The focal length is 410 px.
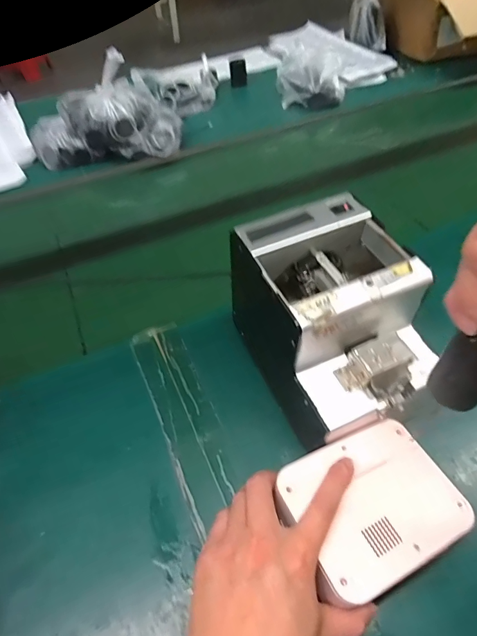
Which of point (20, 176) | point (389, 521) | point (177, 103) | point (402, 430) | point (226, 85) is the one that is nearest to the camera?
point (389, 521)

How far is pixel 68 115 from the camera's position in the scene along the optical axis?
70.4 centimetres

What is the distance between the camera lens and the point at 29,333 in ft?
1.665

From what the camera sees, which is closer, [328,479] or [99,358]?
[328,479]

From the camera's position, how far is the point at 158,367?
1.467ft

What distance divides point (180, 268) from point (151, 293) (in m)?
0.073

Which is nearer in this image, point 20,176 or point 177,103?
point 20,176

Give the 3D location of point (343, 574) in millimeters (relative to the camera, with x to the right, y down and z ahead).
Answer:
(70, 171, 273)

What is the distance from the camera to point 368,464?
328mm

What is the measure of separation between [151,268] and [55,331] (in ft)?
0.609

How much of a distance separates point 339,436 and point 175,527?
160 mm

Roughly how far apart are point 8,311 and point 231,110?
68.9cm

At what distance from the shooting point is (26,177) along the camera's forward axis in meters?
0.725

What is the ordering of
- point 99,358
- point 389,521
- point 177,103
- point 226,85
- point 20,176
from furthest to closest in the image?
point 226,85 → point 177,103 → point 20,176 → point 99,358 → point 389,521

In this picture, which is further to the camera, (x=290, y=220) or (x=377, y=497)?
(x=290, y=220)

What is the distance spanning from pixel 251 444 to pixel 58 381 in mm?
267

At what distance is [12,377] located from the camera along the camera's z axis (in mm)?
470

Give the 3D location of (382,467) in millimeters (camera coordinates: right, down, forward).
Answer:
(115, 120, 327)

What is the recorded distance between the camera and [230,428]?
0.402 meters

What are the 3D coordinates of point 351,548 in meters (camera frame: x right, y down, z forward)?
(0.078, 0.160, 0.284)

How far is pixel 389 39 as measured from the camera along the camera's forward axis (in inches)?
41.42

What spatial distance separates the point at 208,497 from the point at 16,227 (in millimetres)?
440

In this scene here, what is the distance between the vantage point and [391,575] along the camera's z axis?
276 millimetres
